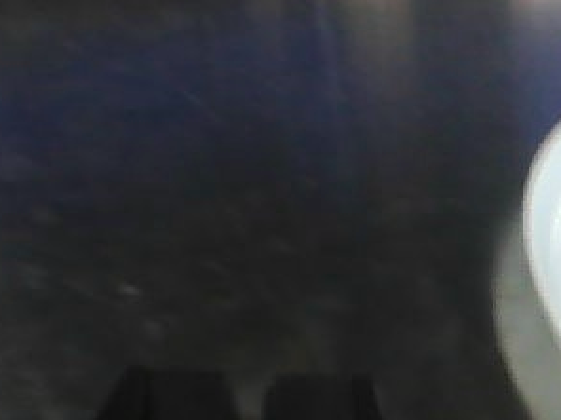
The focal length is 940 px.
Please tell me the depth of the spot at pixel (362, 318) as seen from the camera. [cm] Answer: Around 31.7 cm.
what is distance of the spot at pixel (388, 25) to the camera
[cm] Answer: Around 42.1 cm.
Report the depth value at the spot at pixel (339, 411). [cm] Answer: Around 10.5 cm.
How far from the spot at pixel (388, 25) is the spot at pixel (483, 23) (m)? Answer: Around 0.043 m.
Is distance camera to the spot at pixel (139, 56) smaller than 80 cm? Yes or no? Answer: Yes.
